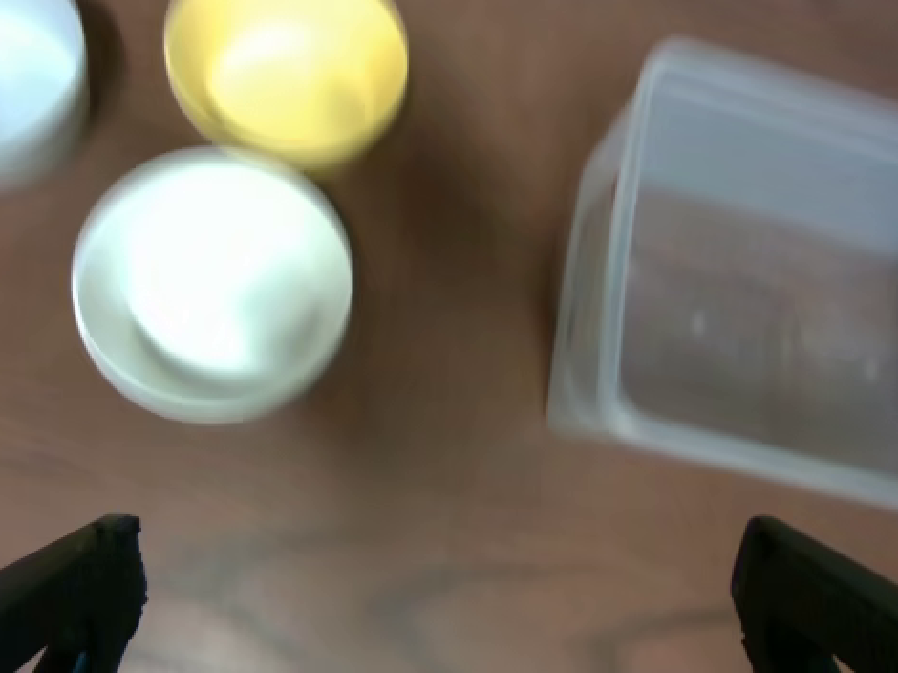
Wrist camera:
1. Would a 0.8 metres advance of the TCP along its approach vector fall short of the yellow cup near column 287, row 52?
No
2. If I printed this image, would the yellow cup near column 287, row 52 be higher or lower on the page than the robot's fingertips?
Higher
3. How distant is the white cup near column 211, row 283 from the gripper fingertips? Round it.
About 0.26 metres
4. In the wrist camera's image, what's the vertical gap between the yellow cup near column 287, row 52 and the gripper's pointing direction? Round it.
0.06 metres up
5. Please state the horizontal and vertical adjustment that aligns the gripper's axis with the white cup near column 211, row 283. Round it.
0.11 metres left; 0.05 metres down
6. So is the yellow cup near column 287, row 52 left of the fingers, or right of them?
Left
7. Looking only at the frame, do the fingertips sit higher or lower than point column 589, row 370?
Lower
